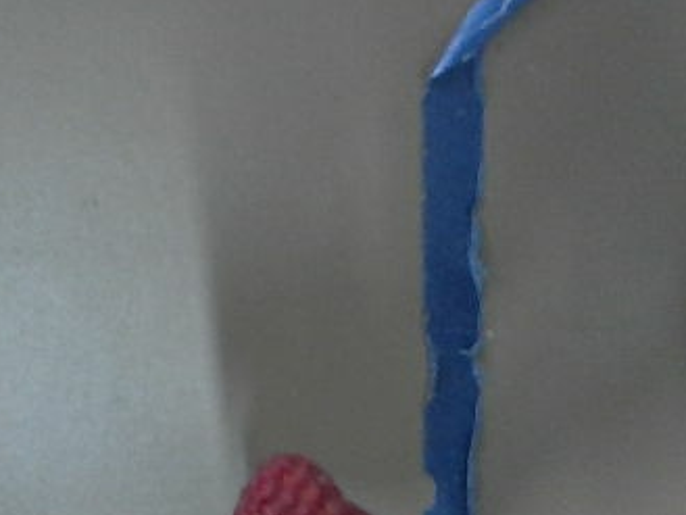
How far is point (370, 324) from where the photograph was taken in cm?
16.7

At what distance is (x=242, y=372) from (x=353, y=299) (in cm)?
2.3

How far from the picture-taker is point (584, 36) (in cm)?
15.9

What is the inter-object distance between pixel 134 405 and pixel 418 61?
0.076 m

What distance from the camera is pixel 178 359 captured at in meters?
0.167

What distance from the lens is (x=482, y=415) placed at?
6.78 inches

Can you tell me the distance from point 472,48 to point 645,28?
1.06 inches

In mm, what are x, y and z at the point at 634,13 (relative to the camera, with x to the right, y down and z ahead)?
(45, -38, 159)

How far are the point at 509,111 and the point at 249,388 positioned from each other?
0.209 feet

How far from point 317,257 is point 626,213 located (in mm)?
51

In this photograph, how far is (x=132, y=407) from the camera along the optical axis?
0.168 meters

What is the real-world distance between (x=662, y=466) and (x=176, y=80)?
0.353ft

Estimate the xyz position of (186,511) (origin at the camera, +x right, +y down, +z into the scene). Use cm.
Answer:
(-2.8, 4.6, 17.3)

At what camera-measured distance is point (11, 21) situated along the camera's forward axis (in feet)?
0.501

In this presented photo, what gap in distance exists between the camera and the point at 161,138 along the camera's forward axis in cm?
15.8

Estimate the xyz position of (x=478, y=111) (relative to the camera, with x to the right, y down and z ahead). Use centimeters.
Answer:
(2.2, -2.3, 16.0)

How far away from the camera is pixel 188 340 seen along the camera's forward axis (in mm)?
166

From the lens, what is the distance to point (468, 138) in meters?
0.161
